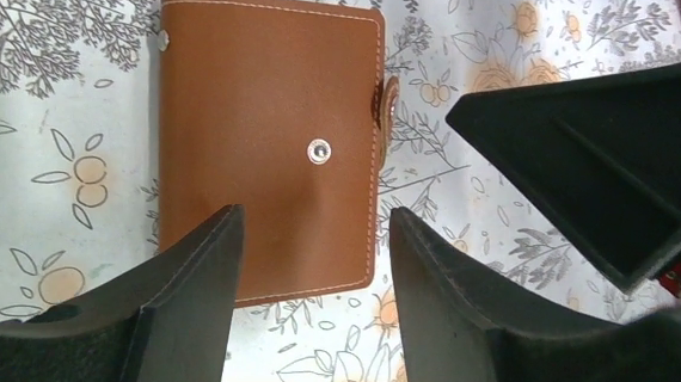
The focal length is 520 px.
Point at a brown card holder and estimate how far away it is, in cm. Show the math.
Pixel: (278, 99)
Edges: (160, 148), (384, 151)
Span in pixels = sqrt((384 - 160)^2 + (151 - 148)^2) = 224 px
True span: about 8.0 cm
Depth = focal length * true span / span in pixels = 520 * 8.0 / 224 = 18.6 cm
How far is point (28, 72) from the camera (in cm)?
15.6
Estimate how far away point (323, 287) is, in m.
0.19
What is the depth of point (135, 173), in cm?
17.1
